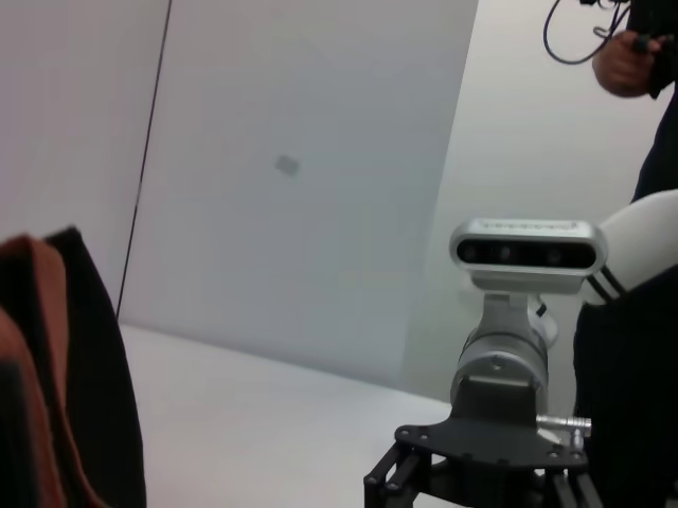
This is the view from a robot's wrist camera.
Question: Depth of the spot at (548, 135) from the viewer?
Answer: around 120.8cm

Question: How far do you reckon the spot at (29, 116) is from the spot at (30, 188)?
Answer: around 7.2cm

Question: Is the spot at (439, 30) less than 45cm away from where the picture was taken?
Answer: no

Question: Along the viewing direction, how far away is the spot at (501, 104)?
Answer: around 120.7cm

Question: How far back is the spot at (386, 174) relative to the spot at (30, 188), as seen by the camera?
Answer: around 24.8cm

